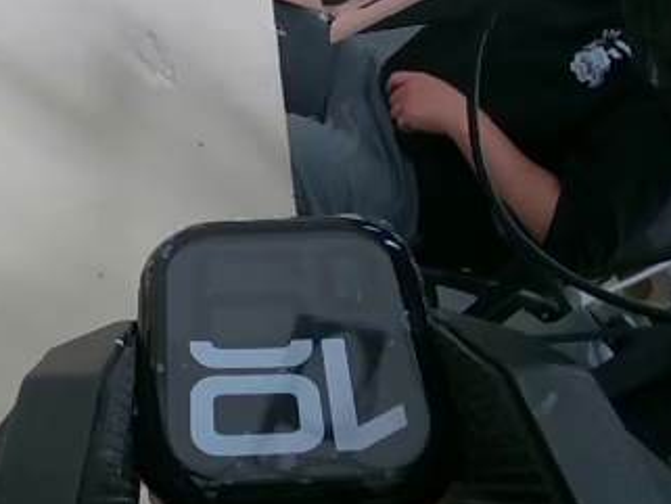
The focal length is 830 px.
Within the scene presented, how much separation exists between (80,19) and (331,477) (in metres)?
0.16

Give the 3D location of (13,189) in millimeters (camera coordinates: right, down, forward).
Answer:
(-64, -13, 157)

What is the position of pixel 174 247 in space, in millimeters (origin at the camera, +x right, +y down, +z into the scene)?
(-20, -1, 101)

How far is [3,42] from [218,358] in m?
0.12

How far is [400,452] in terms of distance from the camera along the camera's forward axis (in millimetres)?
85

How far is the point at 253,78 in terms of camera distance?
0.890 ft

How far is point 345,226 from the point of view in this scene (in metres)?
0.11

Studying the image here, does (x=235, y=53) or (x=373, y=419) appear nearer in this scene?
(x=373, y=419)

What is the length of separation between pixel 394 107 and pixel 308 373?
3.030 feet

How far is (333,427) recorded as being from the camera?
3.39 inches

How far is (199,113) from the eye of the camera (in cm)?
23.3

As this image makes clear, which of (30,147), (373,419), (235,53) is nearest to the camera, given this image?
(373,419)

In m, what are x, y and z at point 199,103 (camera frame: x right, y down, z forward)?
(-0.039, -0.043, 0.236)

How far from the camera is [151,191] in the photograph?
195 millimetres

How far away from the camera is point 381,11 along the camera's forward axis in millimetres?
149

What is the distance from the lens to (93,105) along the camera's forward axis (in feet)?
0.63

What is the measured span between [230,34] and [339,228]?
0.18m

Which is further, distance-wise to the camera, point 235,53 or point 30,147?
point 235,53

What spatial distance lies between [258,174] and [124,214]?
0.228 ft

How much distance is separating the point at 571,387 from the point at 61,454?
0.04 m

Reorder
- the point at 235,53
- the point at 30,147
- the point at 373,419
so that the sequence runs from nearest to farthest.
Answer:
the point at 373,419
the point at 30,147
the point at 235,53

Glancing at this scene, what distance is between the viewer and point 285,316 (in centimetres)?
9.5
